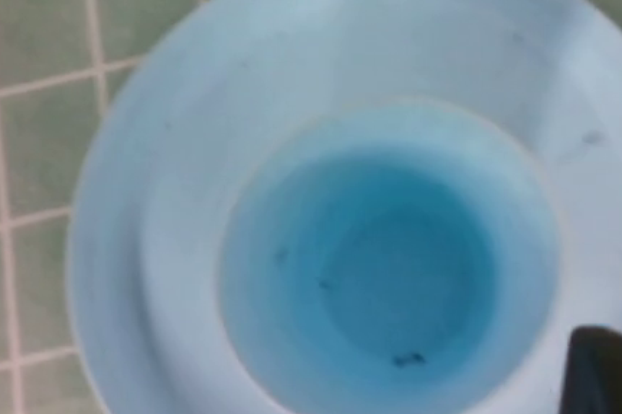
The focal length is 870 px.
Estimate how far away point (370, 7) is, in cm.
29.6
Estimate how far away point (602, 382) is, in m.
0.096
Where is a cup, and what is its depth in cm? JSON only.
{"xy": [383, 269], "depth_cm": 29.0}
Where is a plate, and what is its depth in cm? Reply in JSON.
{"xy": [168, 153], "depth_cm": 30.4}
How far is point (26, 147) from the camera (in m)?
0.320
